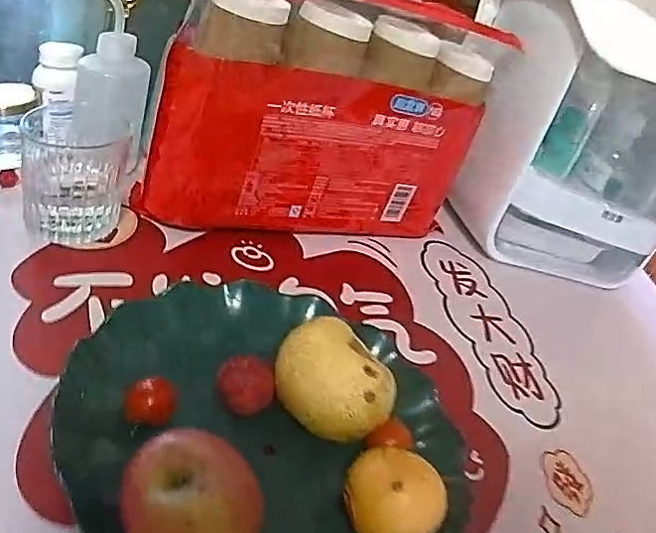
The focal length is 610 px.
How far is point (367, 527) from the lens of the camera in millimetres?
288

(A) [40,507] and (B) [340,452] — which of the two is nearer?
(A) [40,507]

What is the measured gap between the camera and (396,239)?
0.585 meters

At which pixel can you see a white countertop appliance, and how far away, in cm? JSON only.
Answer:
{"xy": [596, 132], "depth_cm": 56.3}

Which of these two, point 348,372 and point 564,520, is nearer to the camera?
point 348,372

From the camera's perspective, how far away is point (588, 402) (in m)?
0.502

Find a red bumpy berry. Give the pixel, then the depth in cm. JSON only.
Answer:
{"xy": [246, 385], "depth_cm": 33.3}

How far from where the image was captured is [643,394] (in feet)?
1.825

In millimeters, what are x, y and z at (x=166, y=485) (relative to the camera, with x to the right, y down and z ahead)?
(-67, 91, 236)

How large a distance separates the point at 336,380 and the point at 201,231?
217mm

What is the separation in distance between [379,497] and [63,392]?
173mm

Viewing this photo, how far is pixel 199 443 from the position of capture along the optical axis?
0.255 metres

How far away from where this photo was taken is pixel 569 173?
566 mm

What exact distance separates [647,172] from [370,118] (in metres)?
0.336

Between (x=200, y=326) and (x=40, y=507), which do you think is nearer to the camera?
(x=40, y=507)

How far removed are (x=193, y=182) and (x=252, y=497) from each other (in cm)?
26.9

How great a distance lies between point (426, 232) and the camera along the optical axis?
0.605 metres

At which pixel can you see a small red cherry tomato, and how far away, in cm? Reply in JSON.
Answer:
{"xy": [150, 400], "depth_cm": 30.9}

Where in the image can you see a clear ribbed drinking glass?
(77, 184)

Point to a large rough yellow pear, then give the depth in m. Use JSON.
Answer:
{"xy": [333, 377], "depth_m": 0.322}

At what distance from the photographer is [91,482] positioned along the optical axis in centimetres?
26.0

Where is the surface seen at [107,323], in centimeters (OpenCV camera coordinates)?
(-12.9, 3.1, 34.2)

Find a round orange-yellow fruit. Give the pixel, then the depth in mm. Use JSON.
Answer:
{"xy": [395, 499], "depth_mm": 284}
